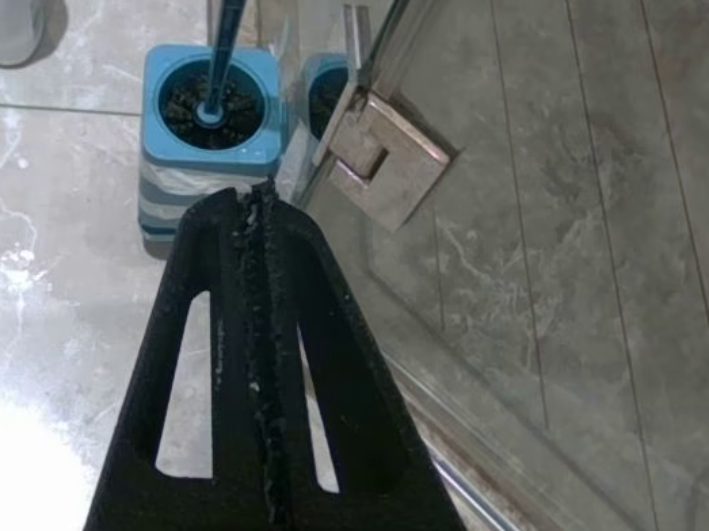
Prompt: Estimate how far from the lens the spot at <80, 67> is. Answer in a sentence.
Response: It's 31.4 inches away.

Prompt: Which sits in front relative to the camera, the brush holder at <212, 140> or the spot at <99, 41>? Tell me briefly.
Response: The brush holder at <212, 140>, by the look of it.

Prompt: The brush holder at <212, 140> to the spot at <33, 225>, how far? Answer in a sentence.
Response: My estimate is 8.3 inches.

Prompt: camera to the spot at <33, 225> distance pls
Tell me briefly.
Response: Roughly 28.7 inches.

